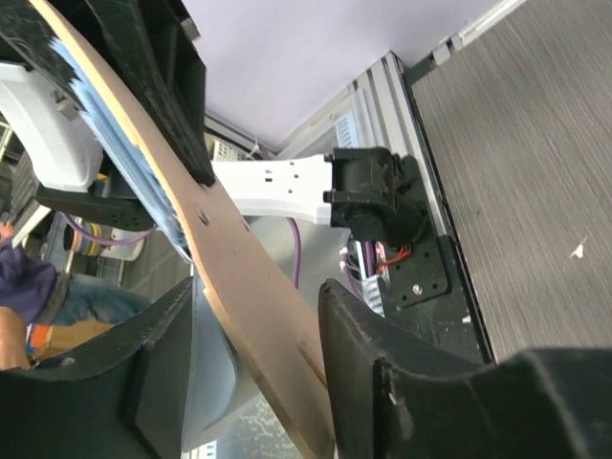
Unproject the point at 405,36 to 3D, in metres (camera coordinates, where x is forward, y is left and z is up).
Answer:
(0.660, -0.154, 0.299)

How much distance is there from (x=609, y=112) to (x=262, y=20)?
44.7 centimetres

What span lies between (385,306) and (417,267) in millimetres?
63

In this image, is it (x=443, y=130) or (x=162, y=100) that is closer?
(x=162, y=100)

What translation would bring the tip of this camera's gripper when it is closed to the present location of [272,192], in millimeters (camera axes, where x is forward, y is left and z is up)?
(286, 19, 58)

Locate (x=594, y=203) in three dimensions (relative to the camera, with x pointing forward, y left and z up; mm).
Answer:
(398, -259, 24)

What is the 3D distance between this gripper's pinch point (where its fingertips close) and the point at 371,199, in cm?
28.5

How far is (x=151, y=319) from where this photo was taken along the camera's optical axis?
97 millimetres

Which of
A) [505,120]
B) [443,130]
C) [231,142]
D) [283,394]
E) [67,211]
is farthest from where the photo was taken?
[231,142]

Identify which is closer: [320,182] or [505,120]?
[320,182]

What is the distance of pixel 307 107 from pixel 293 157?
0.306 feet

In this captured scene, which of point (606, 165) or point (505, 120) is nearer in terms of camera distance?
point (606, 165)

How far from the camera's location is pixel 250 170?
447 mm

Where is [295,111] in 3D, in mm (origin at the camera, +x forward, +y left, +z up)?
(769, 20, 218)

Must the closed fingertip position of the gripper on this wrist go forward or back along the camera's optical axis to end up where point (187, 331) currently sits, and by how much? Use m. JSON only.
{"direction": "back", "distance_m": 0.032}

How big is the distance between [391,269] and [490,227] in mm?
122

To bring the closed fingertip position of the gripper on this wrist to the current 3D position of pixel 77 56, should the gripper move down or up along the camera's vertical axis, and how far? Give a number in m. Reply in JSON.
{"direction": "up", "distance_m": 0.070}

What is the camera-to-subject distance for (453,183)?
1.674 ft

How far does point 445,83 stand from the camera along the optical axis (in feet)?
1.883

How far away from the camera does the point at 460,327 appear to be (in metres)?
0.444

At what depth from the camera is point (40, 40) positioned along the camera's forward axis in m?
0.133

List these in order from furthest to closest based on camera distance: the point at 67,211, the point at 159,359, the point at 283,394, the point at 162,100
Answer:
the point at 67,211 → the point at 162,100 → the point at 283,394 → the point at 159,359

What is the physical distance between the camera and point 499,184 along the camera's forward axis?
470 millimetres

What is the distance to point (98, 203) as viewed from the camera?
1.357ft

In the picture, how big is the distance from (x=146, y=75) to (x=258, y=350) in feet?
0.337

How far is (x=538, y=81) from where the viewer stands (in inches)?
18.78

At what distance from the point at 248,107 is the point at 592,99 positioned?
51.1 centimetres
